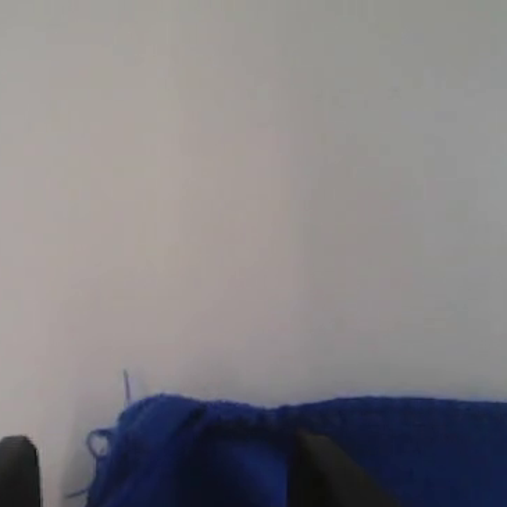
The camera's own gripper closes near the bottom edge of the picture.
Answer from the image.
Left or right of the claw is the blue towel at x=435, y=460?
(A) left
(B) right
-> (B)
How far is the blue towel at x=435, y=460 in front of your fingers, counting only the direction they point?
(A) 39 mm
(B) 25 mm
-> (B)
